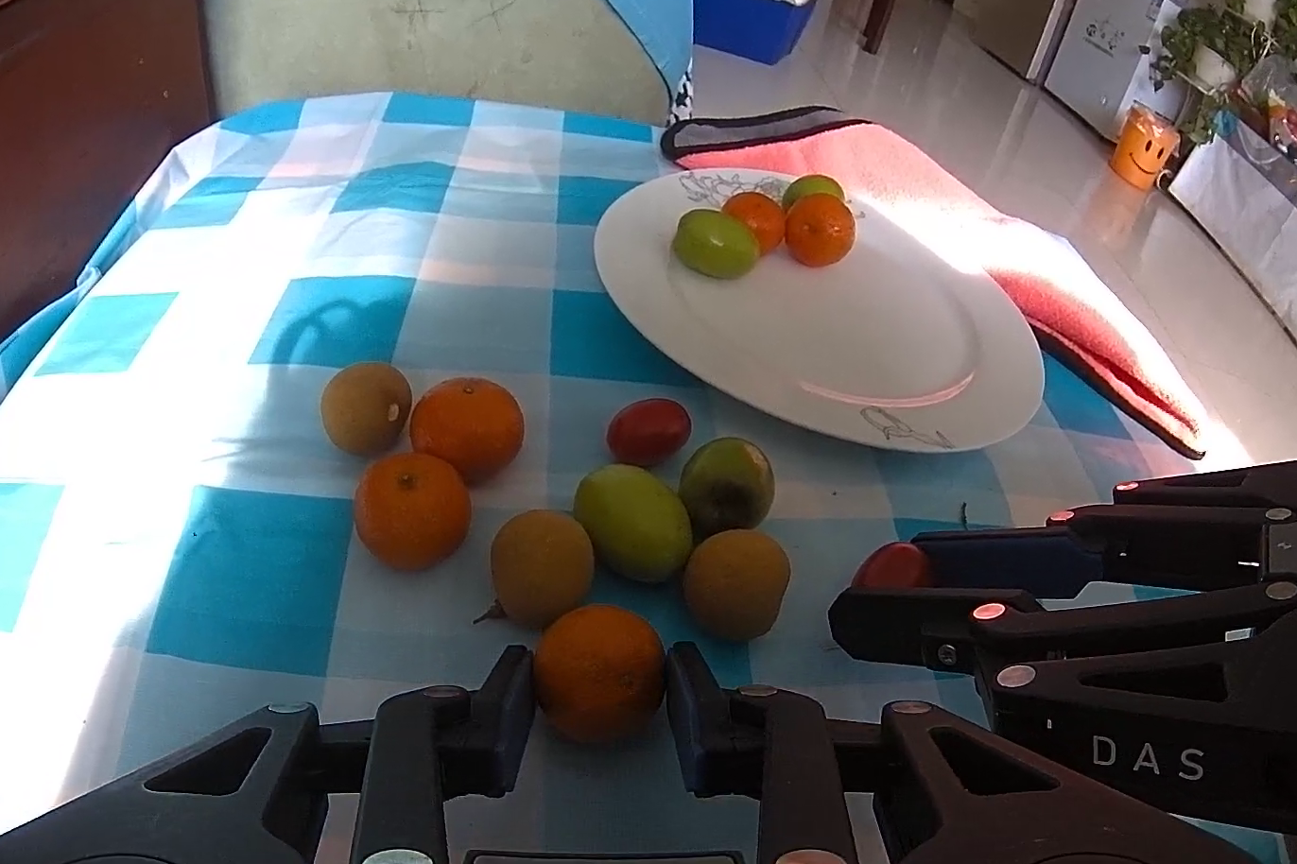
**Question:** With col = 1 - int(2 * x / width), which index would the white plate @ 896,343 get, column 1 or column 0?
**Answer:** column 0

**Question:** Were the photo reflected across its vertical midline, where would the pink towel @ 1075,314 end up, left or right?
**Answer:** left

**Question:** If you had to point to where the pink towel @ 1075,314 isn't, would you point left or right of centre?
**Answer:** left

